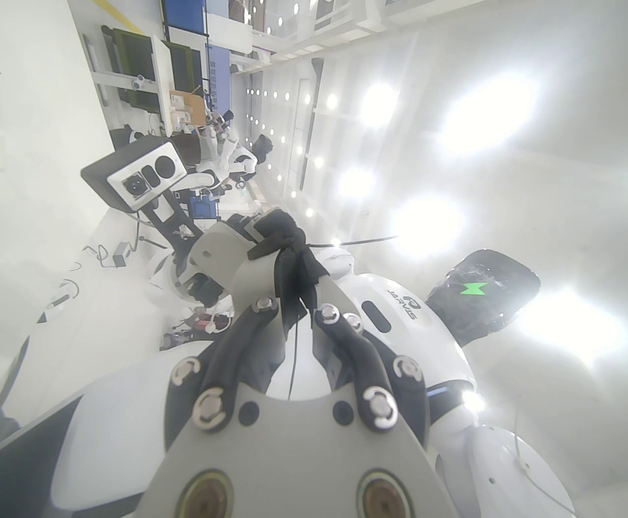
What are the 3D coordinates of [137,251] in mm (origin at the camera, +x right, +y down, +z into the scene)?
(-1812, -59, 2405)

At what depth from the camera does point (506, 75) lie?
258.6 centimetres

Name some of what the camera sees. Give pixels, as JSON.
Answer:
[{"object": "thin black zip tie", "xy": [296, 354]}]

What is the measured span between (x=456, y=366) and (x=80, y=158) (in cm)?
74.6

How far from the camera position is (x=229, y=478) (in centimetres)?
5.1

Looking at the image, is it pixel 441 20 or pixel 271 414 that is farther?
pixel 441 20

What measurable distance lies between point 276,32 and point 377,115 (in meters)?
3.70

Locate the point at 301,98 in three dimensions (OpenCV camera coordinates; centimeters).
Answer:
(-1.5, -417.4, 576.9)

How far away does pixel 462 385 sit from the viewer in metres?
0.34

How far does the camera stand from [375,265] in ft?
15.16

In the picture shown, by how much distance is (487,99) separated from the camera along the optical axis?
9.065ft

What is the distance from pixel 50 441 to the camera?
264mm

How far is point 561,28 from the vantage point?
218.6 cm

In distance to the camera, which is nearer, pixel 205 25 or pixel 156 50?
pixel 156 50

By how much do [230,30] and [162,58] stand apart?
4.85m

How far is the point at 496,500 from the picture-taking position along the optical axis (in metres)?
0.26

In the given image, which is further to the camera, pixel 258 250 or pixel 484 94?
pixel 484 94

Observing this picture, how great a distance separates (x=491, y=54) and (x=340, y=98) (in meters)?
2.87
